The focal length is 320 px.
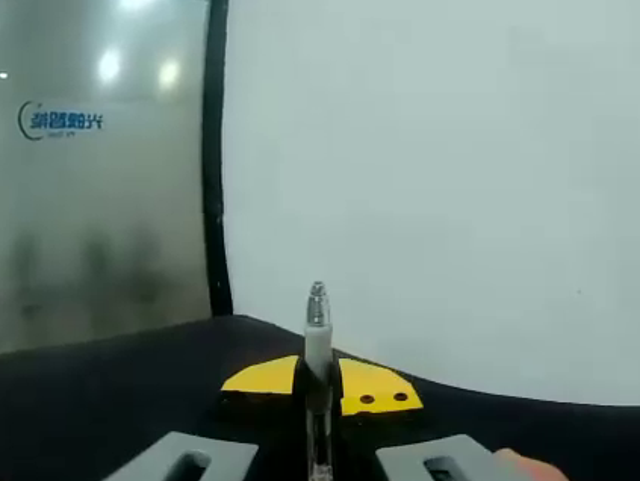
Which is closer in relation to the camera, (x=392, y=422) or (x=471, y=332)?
(x=392, y=422)

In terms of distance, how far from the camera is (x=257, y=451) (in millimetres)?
61

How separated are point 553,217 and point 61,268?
0.972m

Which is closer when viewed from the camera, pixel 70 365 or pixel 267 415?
pixel 267 415

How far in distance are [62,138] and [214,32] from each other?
1.839ft

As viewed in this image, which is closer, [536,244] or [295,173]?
[536,244]

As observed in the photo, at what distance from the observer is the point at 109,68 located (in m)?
0.627

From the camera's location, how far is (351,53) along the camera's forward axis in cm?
49.1

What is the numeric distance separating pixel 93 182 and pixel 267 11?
62.0 cm

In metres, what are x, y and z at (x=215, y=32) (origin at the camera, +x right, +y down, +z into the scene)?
(-0.332, -0.643, 0.808)

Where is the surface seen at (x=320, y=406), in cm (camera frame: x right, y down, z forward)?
(0.0, 6.8, 11.8)

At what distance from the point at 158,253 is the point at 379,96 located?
2.223 ft

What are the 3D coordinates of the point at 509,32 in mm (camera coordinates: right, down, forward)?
(250, -267, 298)

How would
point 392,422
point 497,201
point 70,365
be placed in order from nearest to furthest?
1. point 392,422
2. point 497,201
3. point 70,365

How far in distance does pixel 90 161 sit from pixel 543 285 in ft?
3.099

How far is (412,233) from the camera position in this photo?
0.461 m

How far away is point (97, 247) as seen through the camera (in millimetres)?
669

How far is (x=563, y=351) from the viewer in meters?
0.307

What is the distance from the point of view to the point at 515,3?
278 mm

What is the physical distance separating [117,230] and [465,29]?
2.814 feet

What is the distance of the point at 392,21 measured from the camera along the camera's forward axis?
0.420 metres

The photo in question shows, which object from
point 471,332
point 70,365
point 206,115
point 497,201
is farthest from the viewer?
point 206,115

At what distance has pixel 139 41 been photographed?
2.195ft
